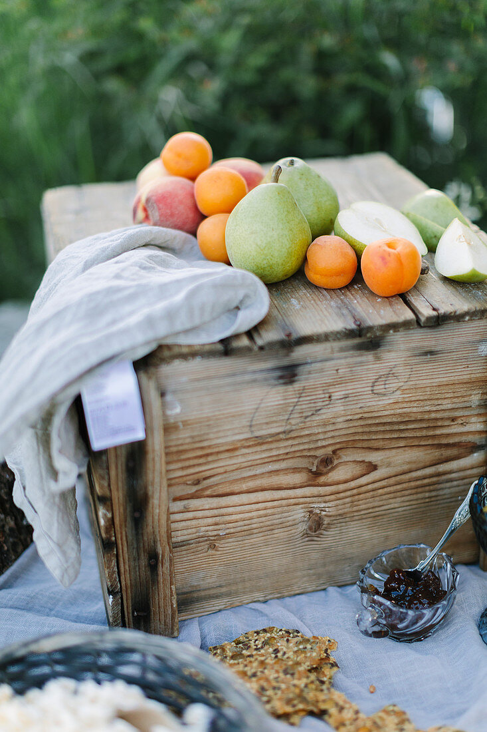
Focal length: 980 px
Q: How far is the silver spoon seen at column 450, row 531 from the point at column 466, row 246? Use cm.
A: 24.9
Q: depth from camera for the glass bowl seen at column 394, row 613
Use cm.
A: 85.9
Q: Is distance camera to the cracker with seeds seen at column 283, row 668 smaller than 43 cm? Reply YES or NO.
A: NO
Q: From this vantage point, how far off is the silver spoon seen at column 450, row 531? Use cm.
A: 86.1
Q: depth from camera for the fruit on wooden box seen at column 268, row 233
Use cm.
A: 83.3
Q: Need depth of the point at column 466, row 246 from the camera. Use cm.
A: 85.3
